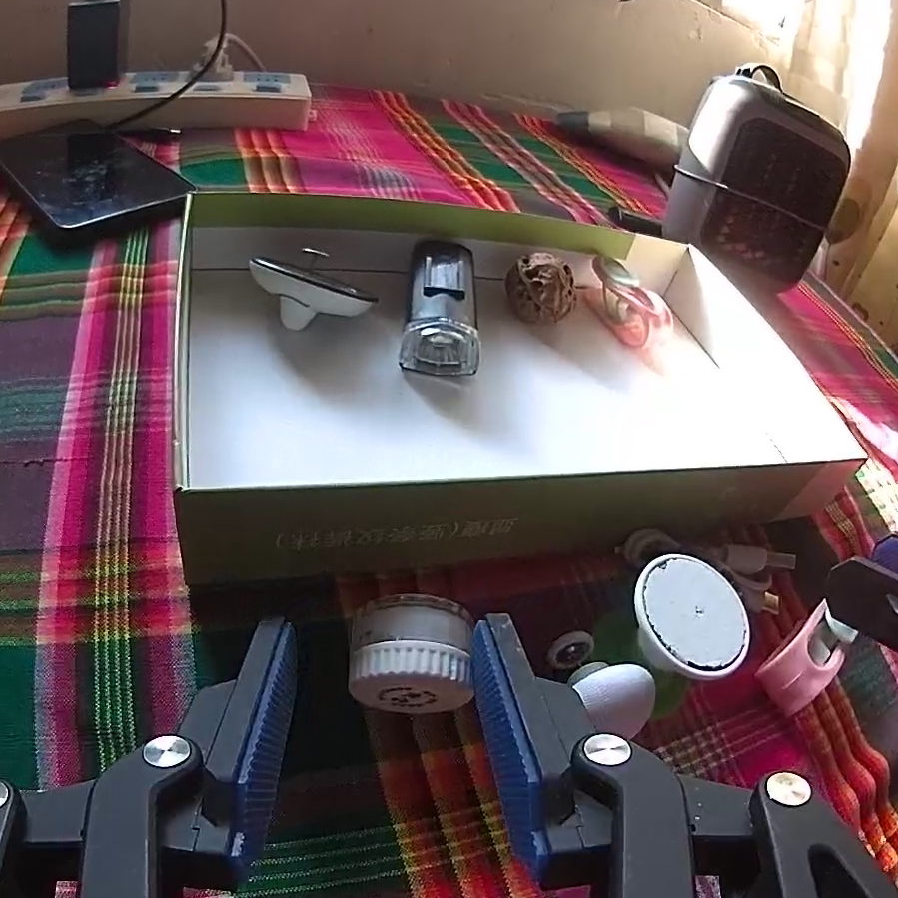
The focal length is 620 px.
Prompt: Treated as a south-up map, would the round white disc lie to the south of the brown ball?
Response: no

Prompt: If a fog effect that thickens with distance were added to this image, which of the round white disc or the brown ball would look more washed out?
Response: the brown ball

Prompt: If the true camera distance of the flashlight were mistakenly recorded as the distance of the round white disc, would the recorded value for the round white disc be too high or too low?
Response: too high

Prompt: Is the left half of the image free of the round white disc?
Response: yes

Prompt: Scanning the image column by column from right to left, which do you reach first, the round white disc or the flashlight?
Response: the round white disc

